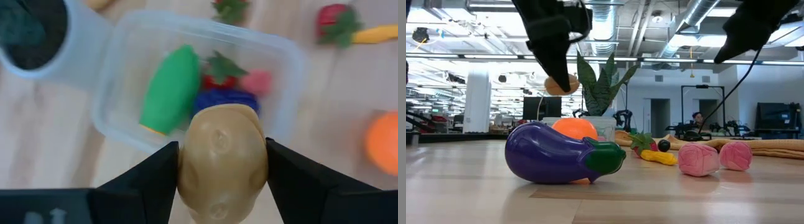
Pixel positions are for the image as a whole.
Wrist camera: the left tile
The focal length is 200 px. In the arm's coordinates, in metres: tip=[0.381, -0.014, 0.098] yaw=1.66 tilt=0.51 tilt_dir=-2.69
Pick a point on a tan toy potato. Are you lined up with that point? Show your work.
Tan toy potato: at (223, 163)
Where the gripper would land: (219, 149)
Gap right in the image ~ 0.005 m
Gap up in the image ~ -0.004 m
Image right, in the arm's axes = (cos(yaw), sin(yaw)) = (cos(1.66), sin(1.66)) = (-0.089, 0.996)
Image up, in the arm's axes = (-sin(yaw), cos(yaw)) = (-0.996, -0.089)
Move = gap right * image right + gap up * image up = 0.005 * (-0.089, 0.996) + (-0.004) * (-0.996, -0.089) = (0.004, 0.005) m
Goal = tip + move = (0.381, -0.014) + (0.004, 0.005) = (0.385, -0.009) m
Length of the move = sqrt(0.004**2 + 0.005**2) = 0.006 m
Lined up (within 0.02 m)? 0.006 < 0.02, so yes
